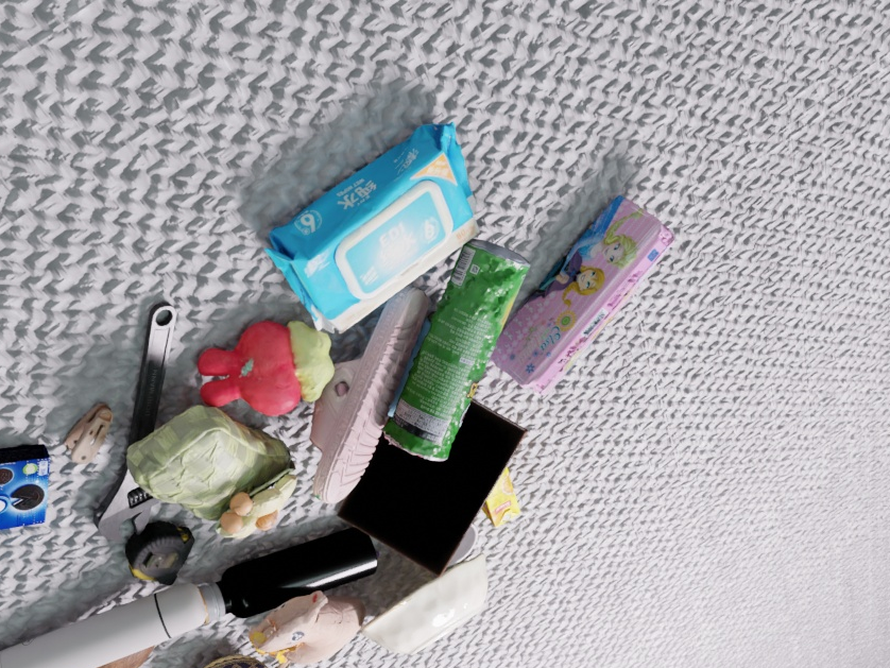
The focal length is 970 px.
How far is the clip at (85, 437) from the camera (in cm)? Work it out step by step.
Edges: (106, 404), (72, 462)
Real size across the line of sight ≈ 6.3 cm
Size in pixels = √((106 - 72)² + (462 - 404)²) = 67 px
Distance from the camera = focal length × real size / size in pixels = 970 × 6.3 / 67 = 91.2 cm
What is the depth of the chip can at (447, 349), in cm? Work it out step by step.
Edges: (499, 246), (411, 454)
Real size across the line of sight ≈ 22.9 cm
Size in pixels = √((499 - 411)² + (454 - 246)²) = 226 px
Distance from the camera = focal length × real size / size in pixels = 970 × 22.9 / 226 = 98.3 cm
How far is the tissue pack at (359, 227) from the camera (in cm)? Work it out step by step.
Edges: (290, 287), (465, 162)
Real size across the line of sight ≈ 20.1 cm
Size in pixels = √((465 - 290)² + (287 - 162)²) = 215 px
Distance from the camera = focal length × real size / size in pixels = 970 × 20.1 / 215 = 90.7 cm
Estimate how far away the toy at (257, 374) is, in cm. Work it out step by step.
Edges: (197, 368), (334, 368)
Real size across the line of sight ≈ 13.2 cm
Size in pixels = 334 - 197 = 137 px
Distance from the camera = focal length × real size / size in pixels = 970 × 13.2 / 137 = 93.5 cm
